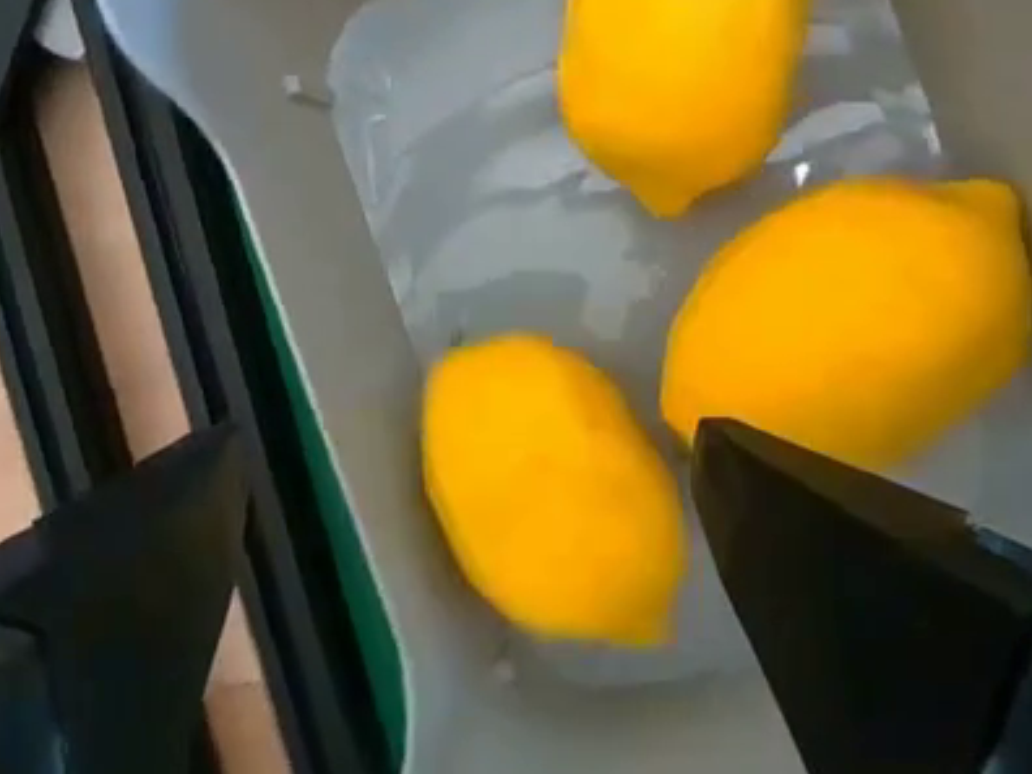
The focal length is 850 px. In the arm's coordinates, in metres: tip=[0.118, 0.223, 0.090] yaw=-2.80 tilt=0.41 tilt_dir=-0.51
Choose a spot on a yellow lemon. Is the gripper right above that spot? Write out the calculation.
Yellow lemon: at (551, 486)
Going straight down, the gripper lands at: (527, 410)
Offset right in the image ≈ 0.005 m
Offset up in the image ≈ -0.013 m
Image right, in the arm's axes = (cos(yaw), sin(yaw)) = (cos(-2.80), sin(-2.80)) = (-0.942, -0.335)
Image up, in the arm's axes = (-sin(yaw), cos(yaw)) = (0.335, -0.942)
Move = offset right × image right + offset up × image up = 0.005 × (-0.942, -0.335) + (-0.013) × (0.335, -0.942) = (-0.009, 0.011) m
Goal = tip + move = (0.118, 0.223) + (-0.009, 0.011) = (0.109, 0.234) m
Distance to move = √((-0.009)² + 0.011²) = 0.014 m
Lined up (within 0.02 m)? 0.014 < 0.02, so yes
